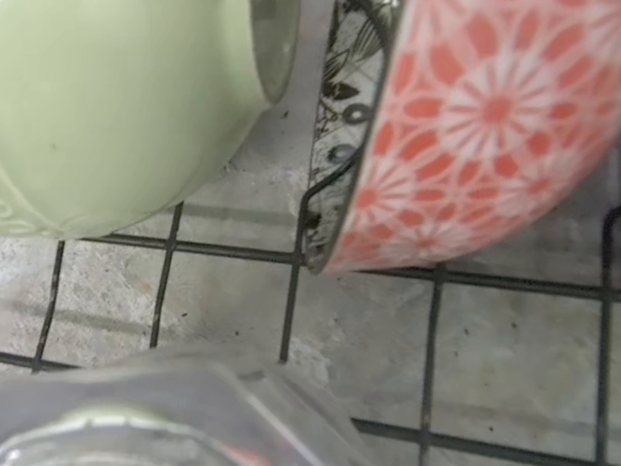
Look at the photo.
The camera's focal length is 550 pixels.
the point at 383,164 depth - 7.8 centimeters.
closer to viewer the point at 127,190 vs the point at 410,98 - The point at 410,98.
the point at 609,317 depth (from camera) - 16.3 centimeters.
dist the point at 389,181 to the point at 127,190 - 5.4 centimeters.
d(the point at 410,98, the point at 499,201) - 2.6 centimeters.
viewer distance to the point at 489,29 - 7.1 centimeters.
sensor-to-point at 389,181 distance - 8.1 centimeters.
